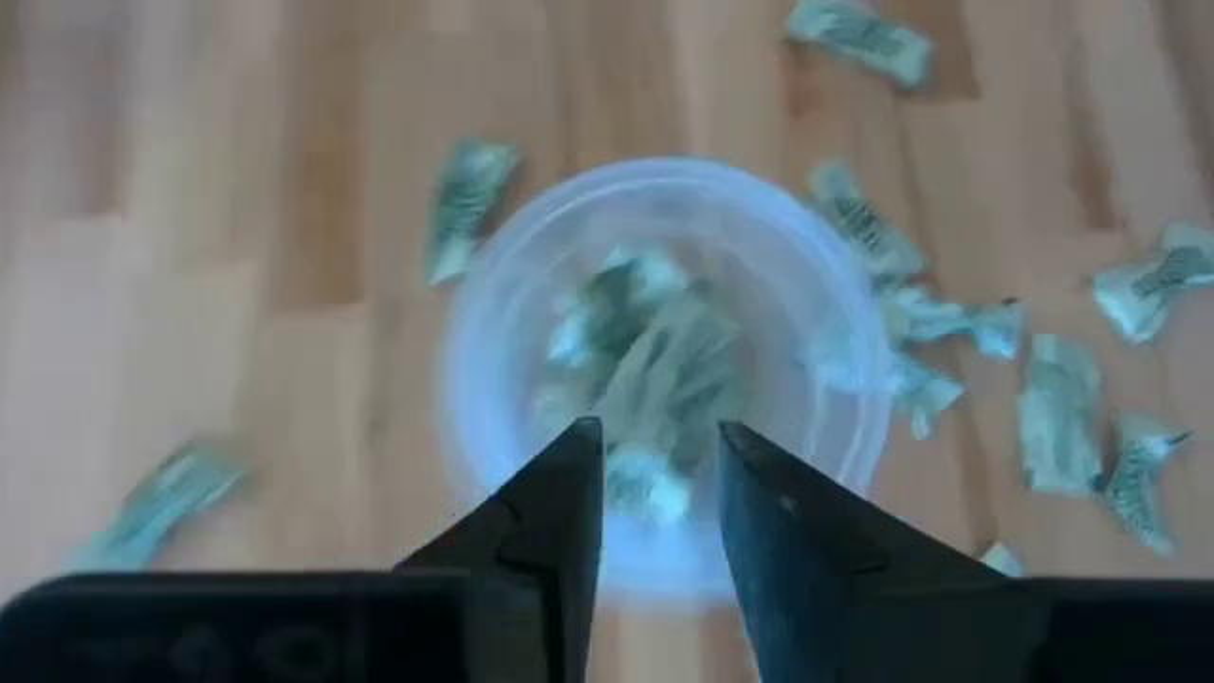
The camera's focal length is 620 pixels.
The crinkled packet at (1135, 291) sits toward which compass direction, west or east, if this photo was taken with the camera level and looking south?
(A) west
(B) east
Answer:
(A) west
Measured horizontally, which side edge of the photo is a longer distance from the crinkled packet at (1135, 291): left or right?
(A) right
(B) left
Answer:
(B) left
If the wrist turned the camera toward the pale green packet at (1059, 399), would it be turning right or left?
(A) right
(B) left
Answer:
(A) right
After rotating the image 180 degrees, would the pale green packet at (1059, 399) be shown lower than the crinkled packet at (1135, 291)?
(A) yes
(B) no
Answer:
(B) no
